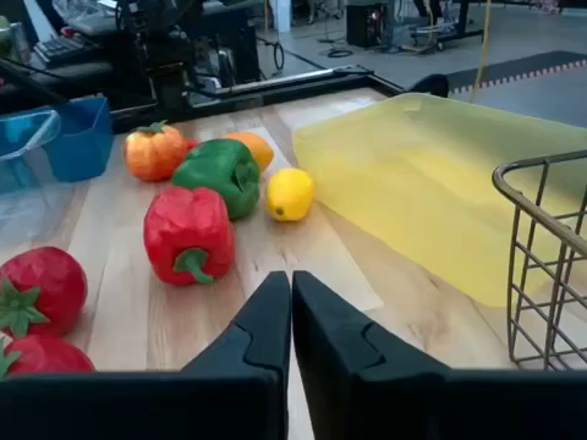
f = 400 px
After trading the spots of the red pepper at pixel [188, 227] and the tomato at pixel [33, 303], which way would the tomato at pixel [33, 303] have moved in the picture, left or right?
Answer: Right.
Which edge should a side-to-side scan start from, left or right, if the tomato at pixel [33, 303] is meant to come after the red pepper at pixel [188, 227]?
Answer: Right.
Are both of these false from the camera's view: 'the green pepper at pixel [218, 166] is left of the gripper' and 'the gripper is right of the green pepper at pixel [218, 166]'?
Answer: No.
